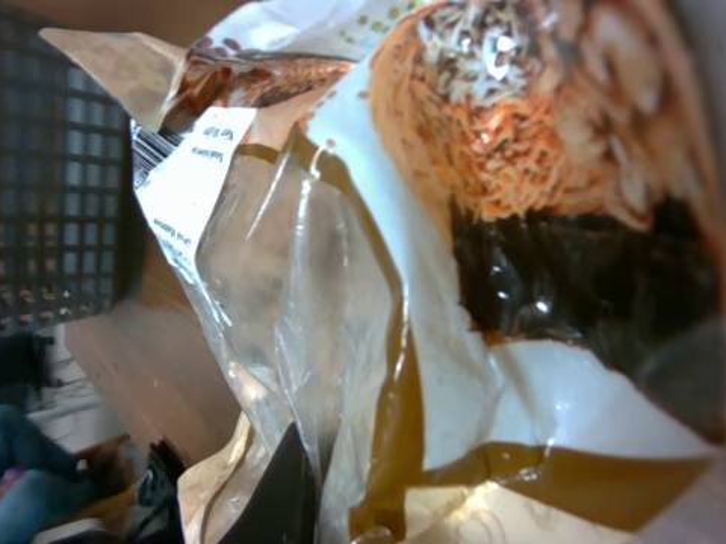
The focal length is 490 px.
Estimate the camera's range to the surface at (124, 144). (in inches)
24.0 inches.
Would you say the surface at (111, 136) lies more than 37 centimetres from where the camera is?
Yes.
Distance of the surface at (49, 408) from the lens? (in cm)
265.7 centimetres.
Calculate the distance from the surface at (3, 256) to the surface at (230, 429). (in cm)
31.6 centimetres.
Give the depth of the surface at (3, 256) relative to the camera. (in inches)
20.9 inches.
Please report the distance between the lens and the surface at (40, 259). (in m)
0.563 metres.
